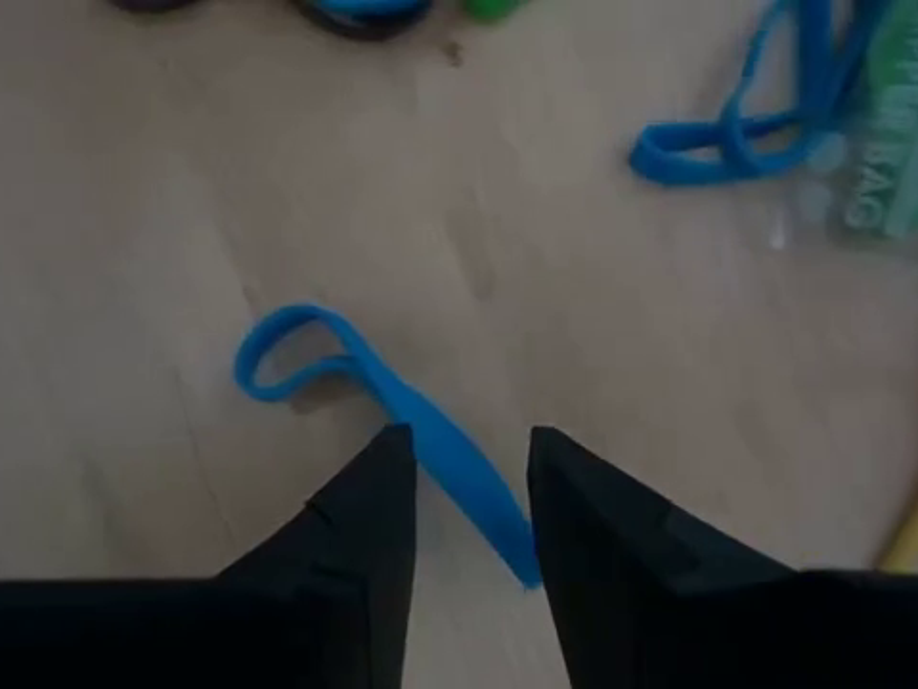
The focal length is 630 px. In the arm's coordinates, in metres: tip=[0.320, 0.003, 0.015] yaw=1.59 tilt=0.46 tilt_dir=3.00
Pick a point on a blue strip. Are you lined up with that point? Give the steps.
Blue strip: at (450, 456)
Where the gripper would land: (457, 450)
Offset right in the image ≈ -0.001 m
Offset up in the image ≈ -0.001 m
Image right, in the arm's axes = (cos(yaw), sin(yaw)) = (cos(1.59), sin(1.59)) = (-0.019, 1.000)
Image up, in the arm's axes = (-sin(yaw), cos(yaw)) = (-1.000, -0.019)
Move = offset right × image right + offset up × image up = -0.001 × (-0.019, 1.000) + (-0.001) × (-1.000, -0.019) = (0.001, -0.001) m
Goal = tip + move = (0.320, 0.003) + (0.001, -0.001) = (0.321, 0.002) m
Distance to move = √(0.001² + (-0.001)²) = 0.001 m
Lined up (within 0.02 m)? 0.001 < 0.02, so yes
